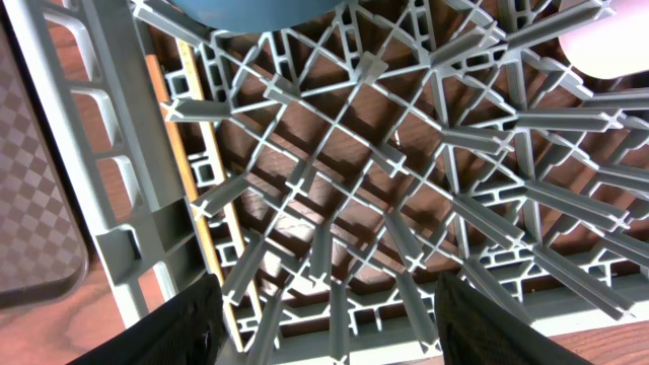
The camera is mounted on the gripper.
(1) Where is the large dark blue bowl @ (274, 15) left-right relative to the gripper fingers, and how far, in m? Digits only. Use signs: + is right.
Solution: -0.025
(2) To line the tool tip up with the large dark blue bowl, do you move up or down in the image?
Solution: up
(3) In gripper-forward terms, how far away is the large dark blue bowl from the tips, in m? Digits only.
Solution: 0.118
